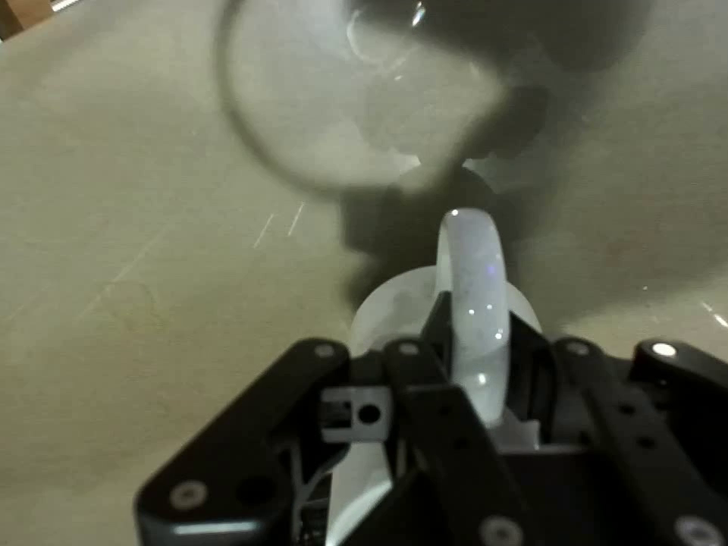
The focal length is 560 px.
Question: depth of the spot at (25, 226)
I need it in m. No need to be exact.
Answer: Looks like 0.26 meters.

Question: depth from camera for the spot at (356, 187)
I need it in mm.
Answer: Its depth is about 236 millimeters.

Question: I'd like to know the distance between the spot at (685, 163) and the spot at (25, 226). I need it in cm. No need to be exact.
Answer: Approximately 29 centimeters.

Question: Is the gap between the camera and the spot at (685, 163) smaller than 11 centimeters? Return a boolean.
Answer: false

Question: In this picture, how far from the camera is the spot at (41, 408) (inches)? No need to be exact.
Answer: The camera is 12 inches from the spot at (41, 408).

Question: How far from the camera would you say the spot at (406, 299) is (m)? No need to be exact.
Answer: About 0.20 meters.

